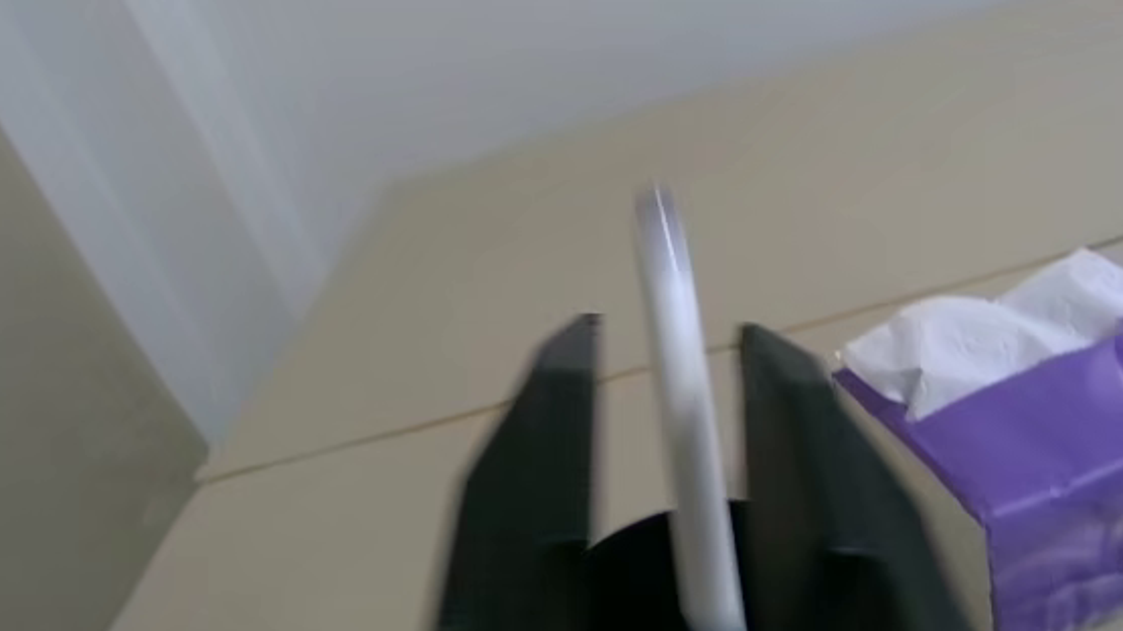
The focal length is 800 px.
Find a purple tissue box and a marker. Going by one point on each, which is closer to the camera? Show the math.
Purple tissue box: at (1093, 464), depth ~ 21.7 cm
Marker: at (688, 423), depth ~ 11.6 cm
Comparison: 11.6 < 21.7
Answer: marker
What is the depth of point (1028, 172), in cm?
49.2
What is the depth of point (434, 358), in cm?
53.5
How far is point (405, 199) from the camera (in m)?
0.90
